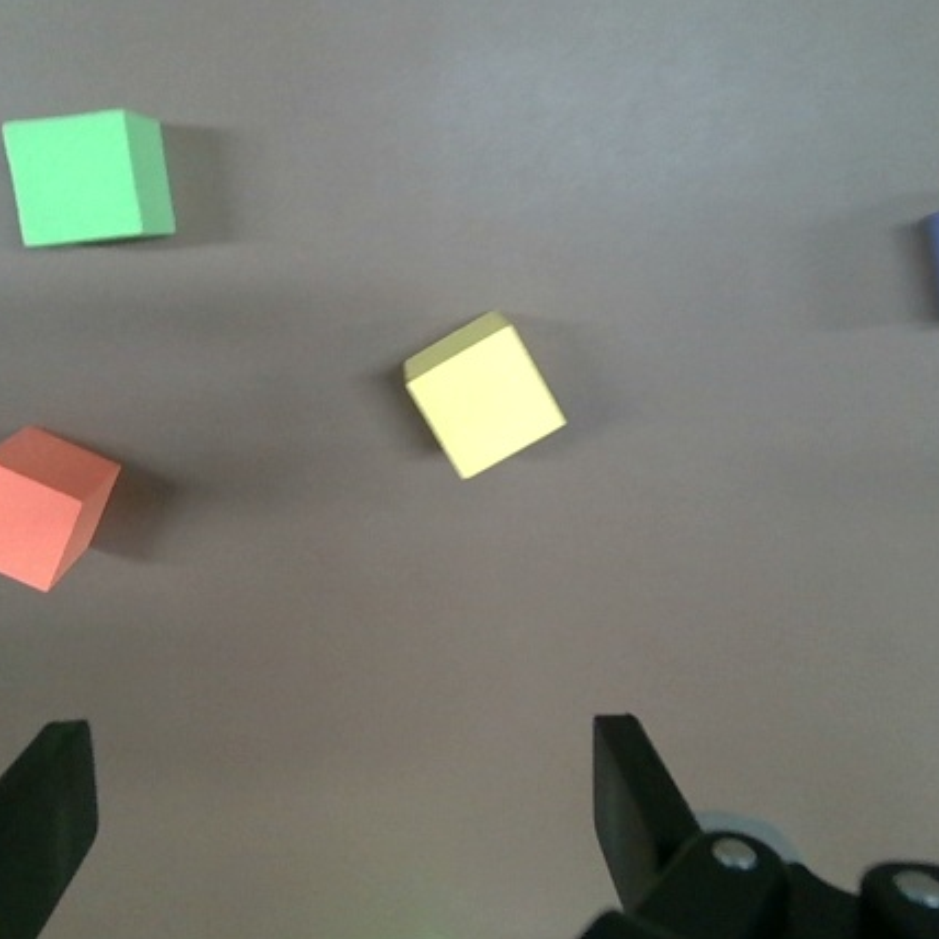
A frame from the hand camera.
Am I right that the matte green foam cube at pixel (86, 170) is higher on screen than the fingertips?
Yes
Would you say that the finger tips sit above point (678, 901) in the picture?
Yes
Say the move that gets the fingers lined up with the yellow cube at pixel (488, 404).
Right: 5.7 cm, up: 3.6 cm
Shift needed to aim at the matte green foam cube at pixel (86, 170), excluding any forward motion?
Left: 13.8 cm, up: 15.1 cm
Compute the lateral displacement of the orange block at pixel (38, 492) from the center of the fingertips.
Left: 17.8 cm
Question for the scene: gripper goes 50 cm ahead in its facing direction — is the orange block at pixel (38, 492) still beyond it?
No
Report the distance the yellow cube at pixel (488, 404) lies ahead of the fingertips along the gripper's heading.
27.4 cm
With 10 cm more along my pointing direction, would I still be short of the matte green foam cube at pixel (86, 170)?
Yes
